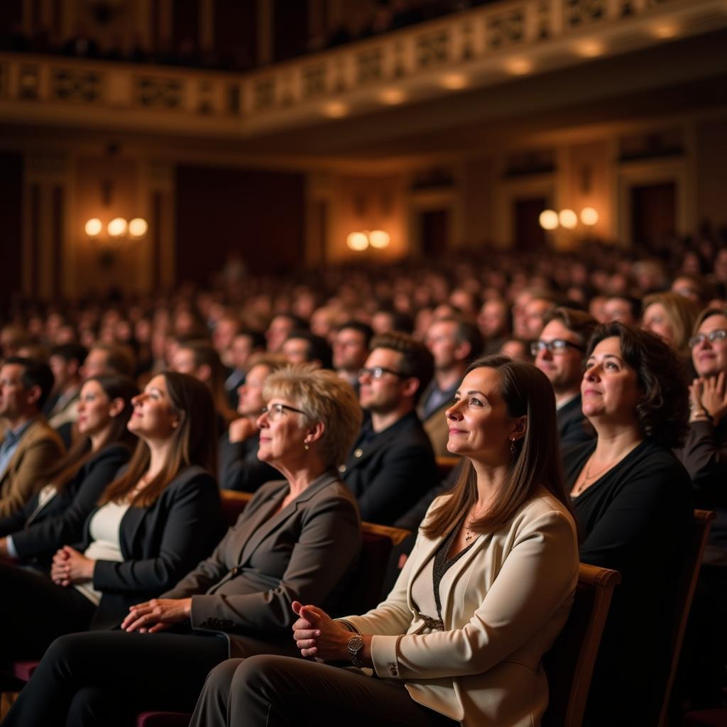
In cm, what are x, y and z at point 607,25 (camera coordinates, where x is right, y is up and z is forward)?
(236, 328, 1007)

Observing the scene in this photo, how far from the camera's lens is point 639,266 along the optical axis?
7695 mm

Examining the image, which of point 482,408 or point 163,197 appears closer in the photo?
point 482,408

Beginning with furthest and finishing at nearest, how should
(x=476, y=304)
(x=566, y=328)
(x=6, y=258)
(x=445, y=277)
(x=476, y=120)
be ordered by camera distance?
1. (x=6, y=258)
2. (x=476, y=120)
3. (x=445, y=277)
4. (x=476, y=304)
5. (x=566, y=328)

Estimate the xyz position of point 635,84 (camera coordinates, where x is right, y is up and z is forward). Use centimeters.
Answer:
(288, 295, 1102)

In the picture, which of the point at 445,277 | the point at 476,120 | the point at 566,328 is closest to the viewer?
the point at 566,328

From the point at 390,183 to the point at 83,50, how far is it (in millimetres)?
6187

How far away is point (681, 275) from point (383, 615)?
3.25 m

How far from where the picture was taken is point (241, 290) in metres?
13.8

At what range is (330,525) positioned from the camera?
8.18 feet

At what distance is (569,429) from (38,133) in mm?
13205

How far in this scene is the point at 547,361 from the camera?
3330 mm

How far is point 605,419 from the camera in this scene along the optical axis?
248 centimetres

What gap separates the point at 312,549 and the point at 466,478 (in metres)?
0.48

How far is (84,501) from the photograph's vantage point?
11.0ft

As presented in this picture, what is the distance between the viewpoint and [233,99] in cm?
1495

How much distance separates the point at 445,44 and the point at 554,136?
3.43m

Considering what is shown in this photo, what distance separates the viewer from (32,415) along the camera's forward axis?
4133mm

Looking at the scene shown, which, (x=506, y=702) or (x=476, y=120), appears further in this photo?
(x=476, y=120)

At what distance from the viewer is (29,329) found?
35.1 ft

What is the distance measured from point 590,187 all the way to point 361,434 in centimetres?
1197

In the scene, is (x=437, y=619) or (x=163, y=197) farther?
(x=163, y=197)

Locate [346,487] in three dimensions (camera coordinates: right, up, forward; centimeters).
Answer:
(-4, -31, 262)
